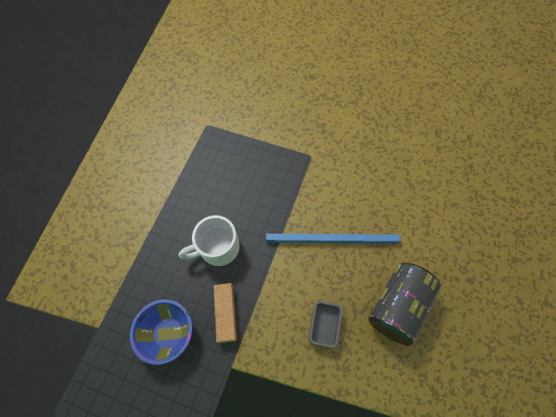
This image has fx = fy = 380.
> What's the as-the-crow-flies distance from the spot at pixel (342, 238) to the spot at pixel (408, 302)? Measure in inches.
6.3
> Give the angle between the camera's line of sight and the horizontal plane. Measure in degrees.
66
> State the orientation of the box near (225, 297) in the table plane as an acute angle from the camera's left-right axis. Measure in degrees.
83
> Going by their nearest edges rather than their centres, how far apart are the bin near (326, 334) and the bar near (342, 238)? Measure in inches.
4.2
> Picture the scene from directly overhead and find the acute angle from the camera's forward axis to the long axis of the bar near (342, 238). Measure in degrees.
86
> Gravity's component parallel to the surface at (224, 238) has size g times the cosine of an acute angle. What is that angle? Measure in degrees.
90
